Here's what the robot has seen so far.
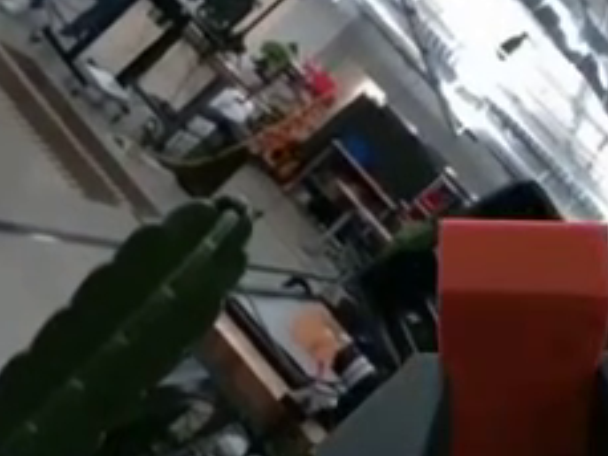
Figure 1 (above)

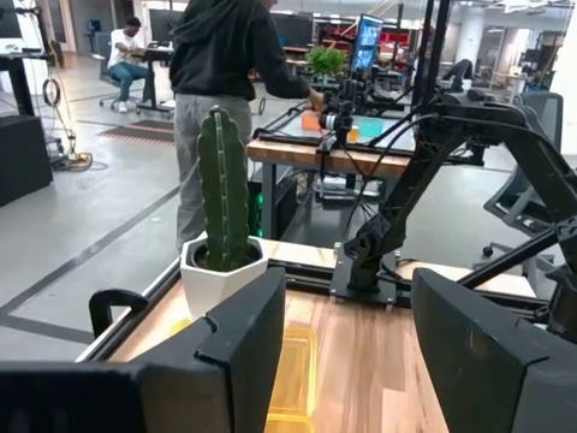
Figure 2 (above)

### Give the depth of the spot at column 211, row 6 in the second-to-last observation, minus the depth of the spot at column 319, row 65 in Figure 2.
11.4 feet

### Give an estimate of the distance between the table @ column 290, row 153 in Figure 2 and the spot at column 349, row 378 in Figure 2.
4.2 feet

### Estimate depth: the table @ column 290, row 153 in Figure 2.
5.7 feet

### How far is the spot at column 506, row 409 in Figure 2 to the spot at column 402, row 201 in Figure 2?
2.0 feet

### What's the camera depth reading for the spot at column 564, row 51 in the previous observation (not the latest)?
16.4 feet

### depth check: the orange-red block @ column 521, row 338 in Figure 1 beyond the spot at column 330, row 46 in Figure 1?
no

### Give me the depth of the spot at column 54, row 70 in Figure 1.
19.1 feet

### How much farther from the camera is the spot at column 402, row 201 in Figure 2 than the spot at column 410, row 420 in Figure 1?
1.8 feet

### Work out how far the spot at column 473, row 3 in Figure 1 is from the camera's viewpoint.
17.7 feet

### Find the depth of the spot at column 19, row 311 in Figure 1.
10.3 feet

